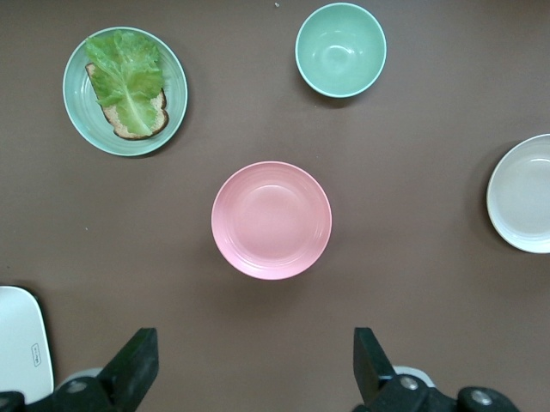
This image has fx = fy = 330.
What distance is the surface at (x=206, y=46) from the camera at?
I'd say 53.7 cm.
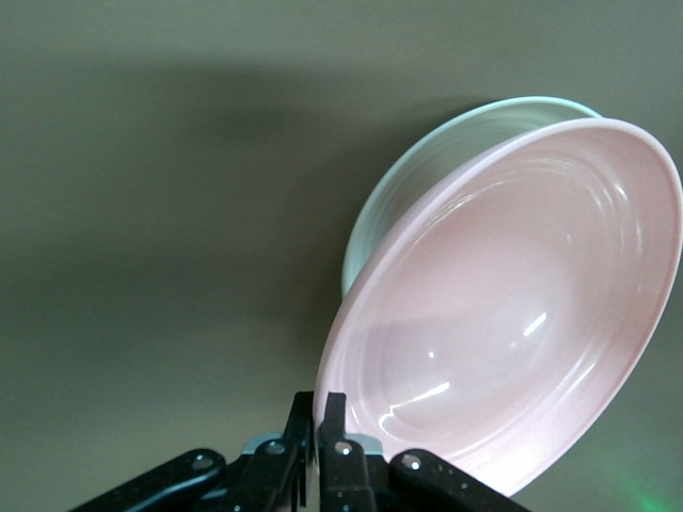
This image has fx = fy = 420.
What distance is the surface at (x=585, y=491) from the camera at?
I'd say 47.5 cm.
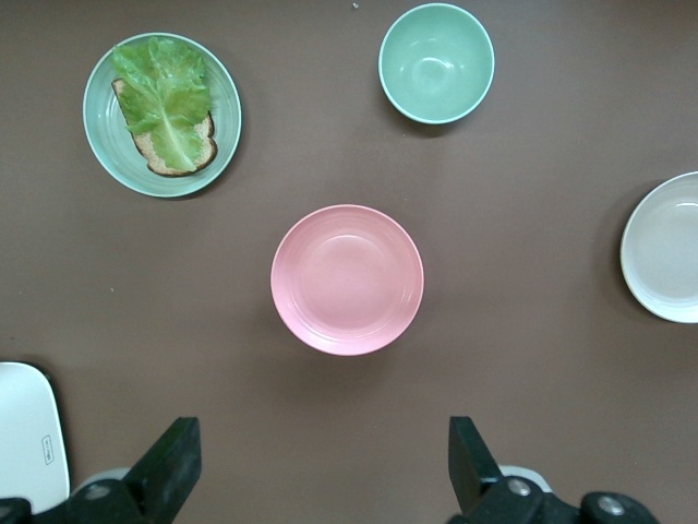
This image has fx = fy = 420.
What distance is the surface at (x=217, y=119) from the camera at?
I'd say 53.9 cm.
